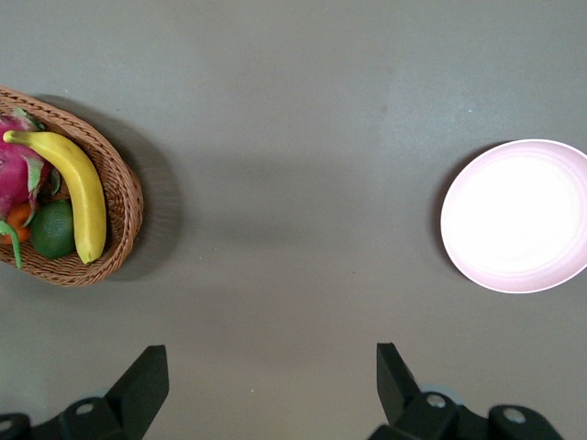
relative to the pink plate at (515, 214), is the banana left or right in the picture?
left

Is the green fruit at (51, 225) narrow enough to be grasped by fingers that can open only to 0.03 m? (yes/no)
no

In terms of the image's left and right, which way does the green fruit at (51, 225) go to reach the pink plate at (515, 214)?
right

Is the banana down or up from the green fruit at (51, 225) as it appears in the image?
up

